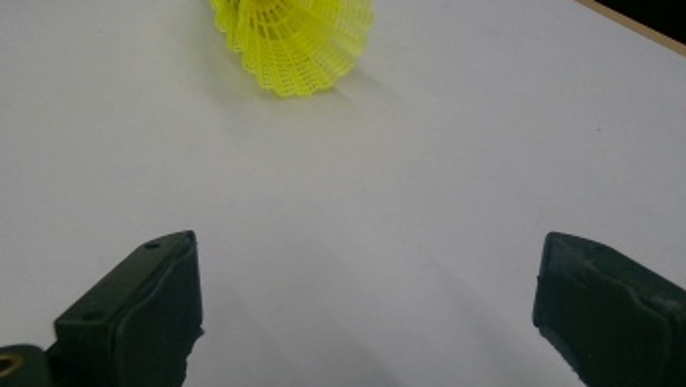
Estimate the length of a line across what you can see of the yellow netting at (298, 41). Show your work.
Real size ≈ 6.6 cm
Opposite edges: (228, 41), (365, 41)
Apparent size = 365 - 228 = 137 px
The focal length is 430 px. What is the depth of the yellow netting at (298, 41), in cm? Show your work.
Distance = focal length × real size / apparent size = 430 × 6.6 / 137 = 20.7 cm
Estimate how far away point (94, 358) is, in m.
0.062
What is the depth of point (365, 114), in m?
0.208
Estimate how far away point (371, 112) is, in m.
0.210
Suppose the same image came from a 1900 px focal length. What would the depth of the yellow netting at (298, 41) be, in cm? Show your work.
Distance = focal length × real size / apparent size = 1900 × 6.6 / 137 = 91.5 cm
